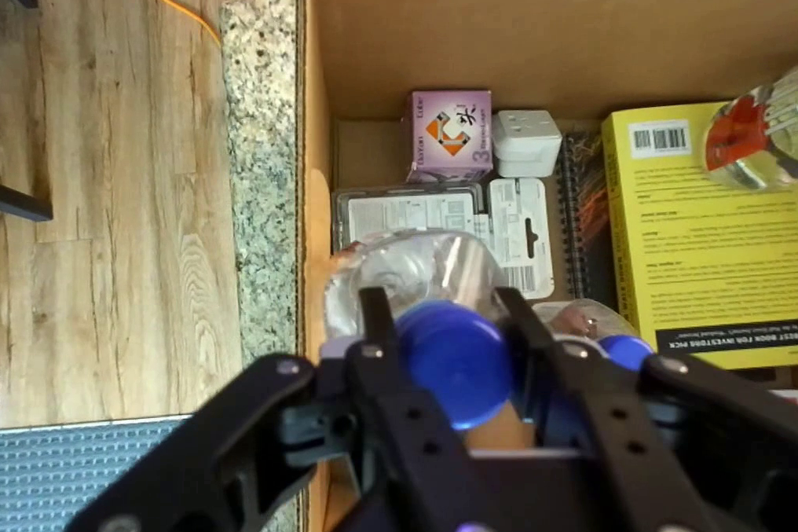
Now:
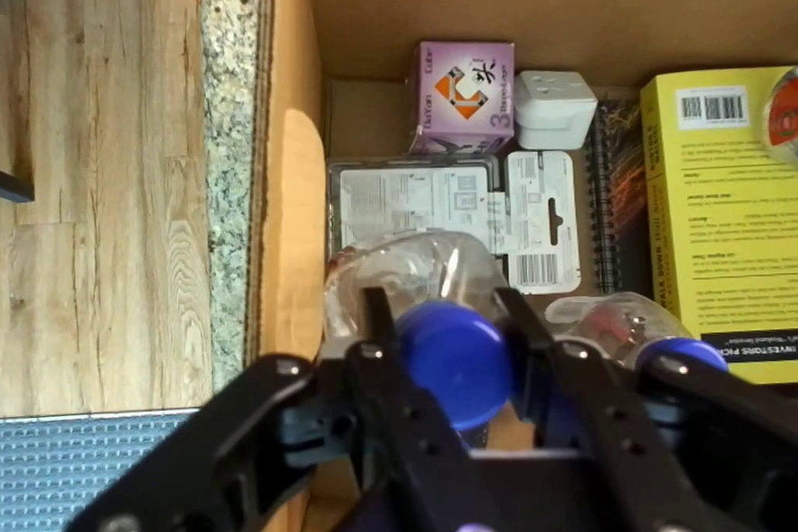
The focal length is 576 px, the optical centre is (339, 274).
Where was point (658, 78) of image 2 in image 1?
[614, 115]
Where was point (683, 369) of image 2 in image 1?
on the gripper
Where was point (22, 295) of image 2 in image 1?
[44, 310]
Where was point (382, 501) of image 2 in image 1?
on the gripper
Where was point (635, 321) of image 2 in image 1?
[589, 322]
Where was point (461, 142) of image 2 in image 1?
[449, 174]
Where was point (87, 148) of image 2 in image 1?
[101, 169]
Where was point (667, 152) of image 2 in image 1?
[623, 177]
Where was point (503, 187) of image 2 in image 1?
[486, 210]
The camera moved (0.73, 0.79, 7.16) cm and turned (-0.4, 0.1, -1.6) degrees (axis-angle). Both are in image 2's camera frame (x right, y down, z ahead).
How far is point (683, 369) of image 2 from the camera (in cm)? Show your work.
Same point in image 1: it moves with the camera, so can't triangulate
Estimated depth ≈ 11.9 cm
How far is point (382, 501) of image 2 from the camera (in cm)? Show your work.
Same point in image 1: it moves with the camera, so can't triangulate
Estimated depth ≈ 8.7 cm
